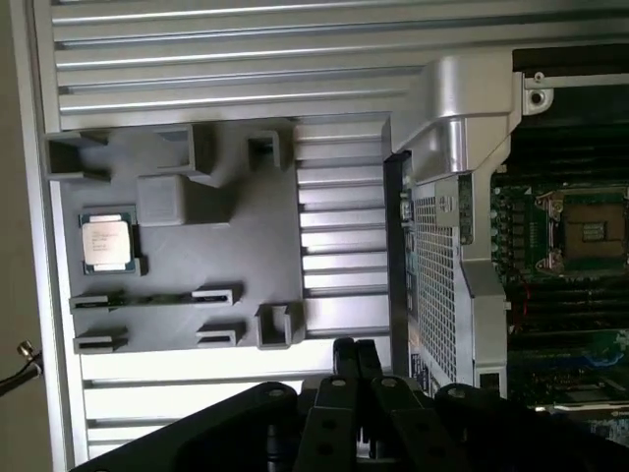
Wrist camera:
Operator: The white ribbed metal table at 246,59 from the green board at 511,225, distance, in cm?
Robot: 27.5 cm
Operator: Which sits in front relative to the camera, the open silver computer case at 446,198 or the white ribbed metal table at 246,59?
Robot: the open silver computer case
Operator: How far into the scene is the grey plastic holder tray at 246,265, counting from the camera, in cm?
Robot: 34.9 cm
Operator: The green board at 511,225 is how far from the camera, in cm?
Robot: 33.0 cm
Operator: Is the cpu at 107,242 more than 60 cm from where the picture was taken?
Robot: no
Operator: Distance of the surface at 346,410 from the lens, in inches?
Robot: 3.6 in
